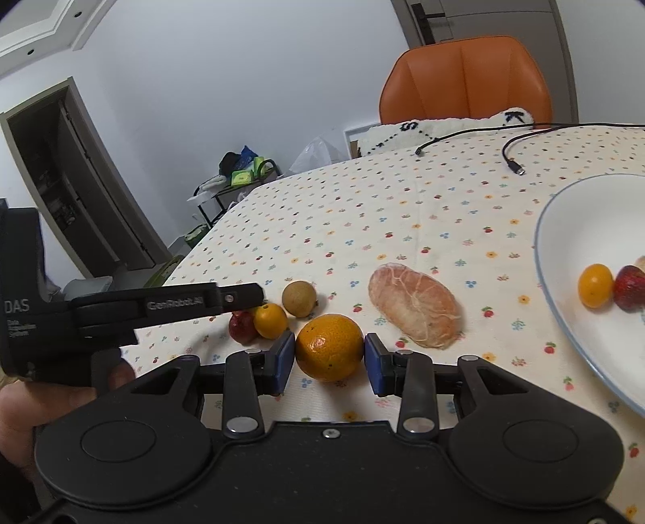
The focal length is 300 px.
more remote of the peeled pomelo segment at [415, 311] and the floral tablecloth at [403, 210]: the floral tablecloth
the white plate at [564, 226] z-depth: 14.9 centimeters
the peeled pomelo segment at [415, 311] width across: 3.6 centimeters
